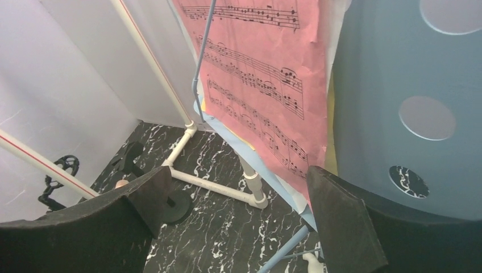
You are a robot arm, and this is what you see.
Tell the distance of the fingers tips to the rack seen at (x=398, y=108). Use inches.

approximately 3.5in

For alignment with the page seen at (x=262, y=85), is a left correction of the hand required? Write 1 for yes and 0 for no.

0

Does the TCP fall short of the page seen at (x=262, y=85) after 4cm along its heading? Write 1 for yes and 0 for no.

1

